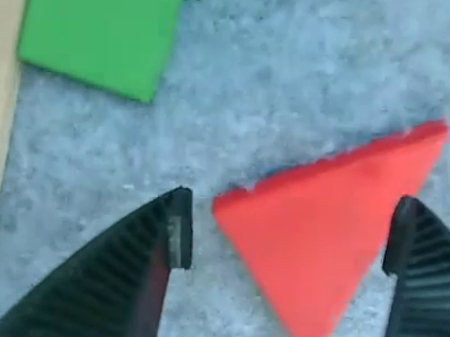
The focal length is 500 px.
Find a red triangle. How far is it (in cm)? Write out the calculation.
Location: (308, 230)
Edge pixels: (257, 282), (428, 172)
Size in pixels = √((428 − 257)² + (282 − 172)²) = 203 px
Physical size ≈ 5.7 cm
Depth = focal length × physical size ÷ size in pixels = 500 × 5.7 ÷ 203 = 14.0 cm
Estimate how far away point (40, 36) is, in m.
0.121
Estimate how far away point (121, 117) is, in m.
0.136
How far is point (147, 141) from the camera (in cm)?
13.9
